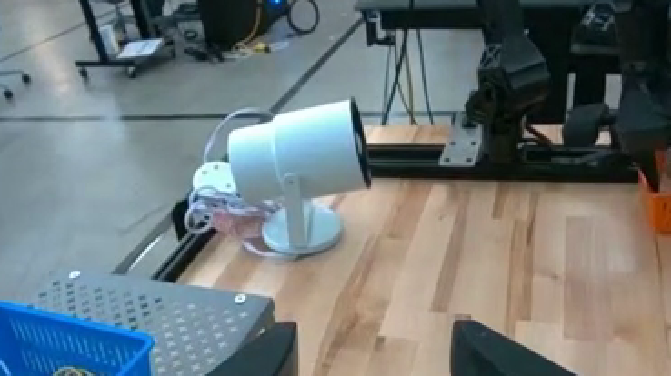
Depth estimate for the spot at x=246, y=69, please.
4364 mm.
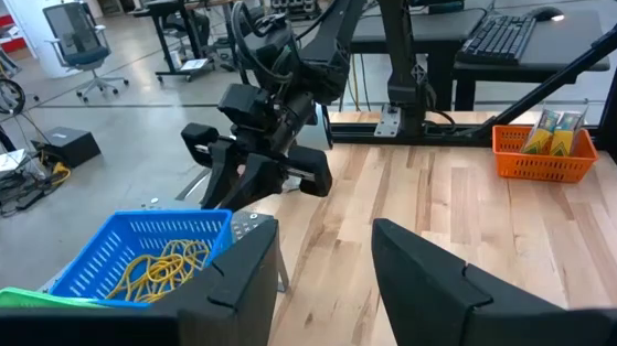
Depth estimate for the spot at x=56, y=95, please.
4851 mm.
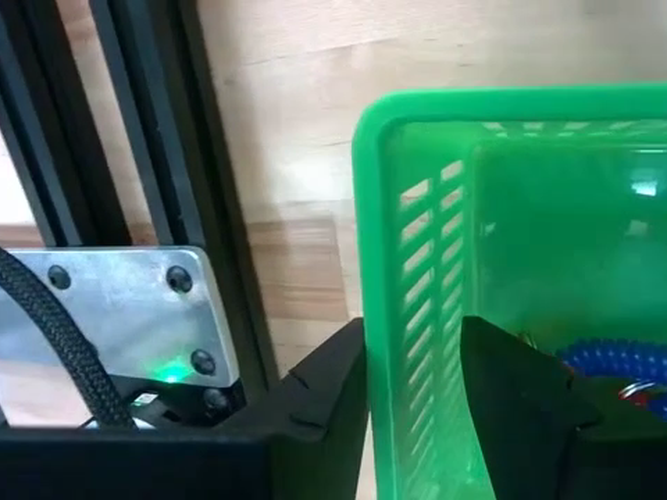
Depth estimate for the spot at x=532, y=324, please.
127 mm.
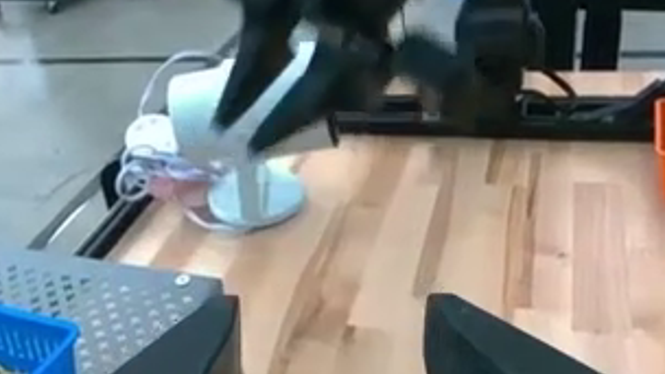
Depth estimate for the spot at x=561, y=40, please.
1160 mm.
